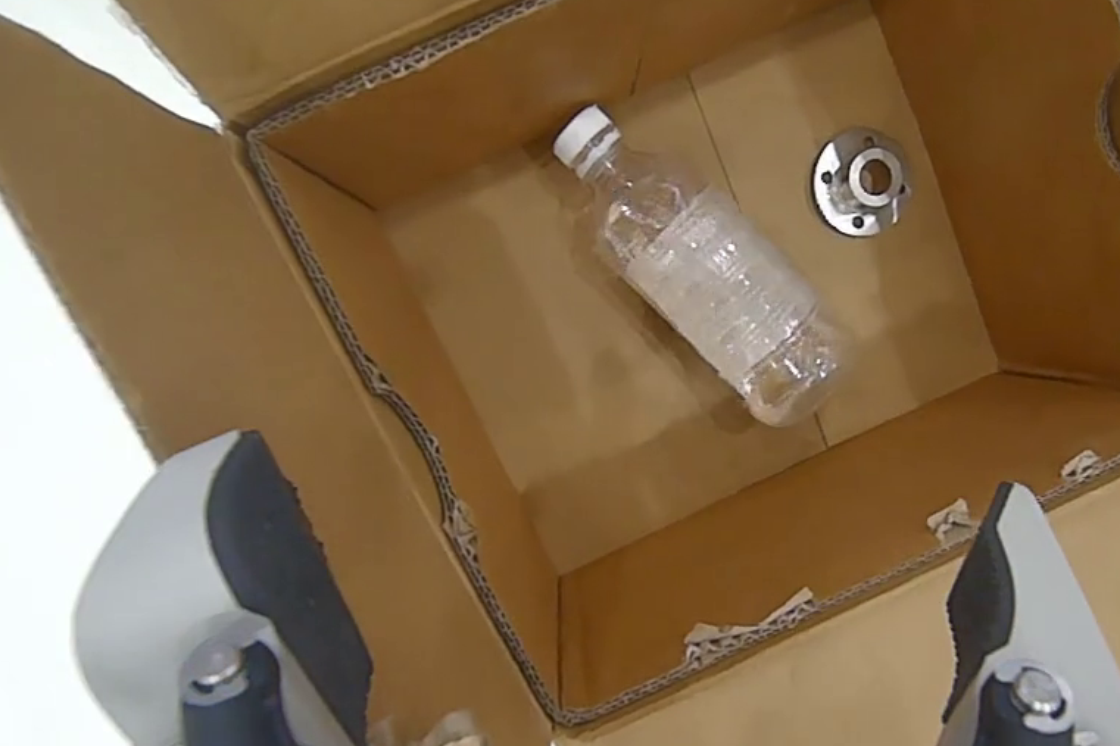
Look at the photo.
how far is the box located at (1054,159) from the bottle located at (710,267) in real life
1) 23.3 in 2) 15.0 in 3) 6.2 in 4) 9.7 in
=> 3)
What length does the bottle located at (710,267) have?
1) 11.3 in 2) 7.3 in
=> 2)
What's the bottle located at (710,267)'s width?
1) 1.6 in 2) 2.6 in
=> 2)
Which is further off, the box located at (1054,159) or the flange located at (864,184)?
1) the flange 2) the box
=> 1)
